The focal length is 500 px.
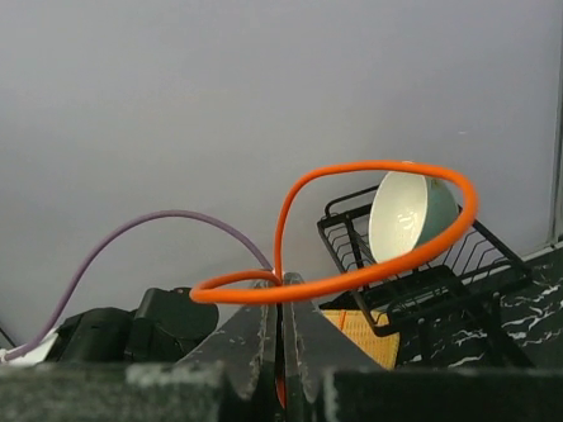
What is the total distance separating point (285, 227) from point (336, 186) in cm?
10.8

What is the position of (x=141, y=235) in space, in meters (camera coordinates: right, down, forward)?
(-0.220, 0.038, 0.783)

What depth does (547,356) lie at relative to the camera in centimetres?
75.7

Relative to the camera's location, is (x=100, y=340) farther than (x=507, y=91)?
No

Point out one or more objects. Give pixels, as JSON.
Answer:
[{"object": "orange cable", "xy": [382, 268]}]

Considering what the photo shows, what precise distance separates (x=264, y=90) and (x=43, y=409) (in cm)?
70.1

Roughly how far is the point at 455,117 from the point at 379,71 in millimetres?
163

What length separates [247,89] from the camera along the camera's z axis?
0.702 metres

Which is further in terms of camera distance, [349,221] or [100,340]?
[349,221]

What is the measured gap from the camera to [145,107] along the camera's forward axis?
0.683 meters

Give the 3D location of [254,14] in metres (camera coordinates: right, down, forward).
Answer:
(-0.036, -0.258, 0.653)

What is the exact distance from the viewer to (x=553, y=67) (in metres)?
0.794

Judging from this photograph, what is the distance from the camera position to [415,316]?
574 mm

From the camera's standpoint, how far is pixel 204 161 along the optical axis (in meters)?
0.744

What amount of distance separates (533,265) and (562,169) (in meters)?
0.183

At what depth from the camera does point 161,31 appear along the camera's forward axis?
2.093 feet

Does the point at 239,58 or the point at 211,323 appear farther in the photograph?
the point at 239,58

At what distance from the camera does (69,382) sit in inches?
1.34
